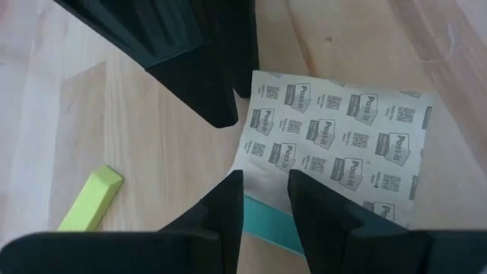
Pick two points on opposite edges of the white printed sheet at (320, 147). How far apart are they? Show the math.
Physical span ~ 8.0 cm
Opposite edges: (241, 137), (420, 161)
Span in pixels = sqrt((420 - 241)**2 + (161 - 137)**2) = 181 px
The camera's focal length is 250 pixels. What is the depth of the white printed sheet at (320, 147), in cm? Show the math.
Depth = focal length * physical span / span in pixels = 250 * 8.0 / 181 = 11.0 cm
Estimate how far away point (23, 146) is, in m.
0.174
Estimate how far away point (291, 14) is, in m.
0.126
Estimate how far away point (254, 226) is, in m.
0.118
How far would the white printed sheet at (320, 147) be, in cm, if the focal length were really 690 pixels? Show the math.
Depth = focal length * physical span / span in pixels = 690 * 8.0 / 181 = 30.5 cm
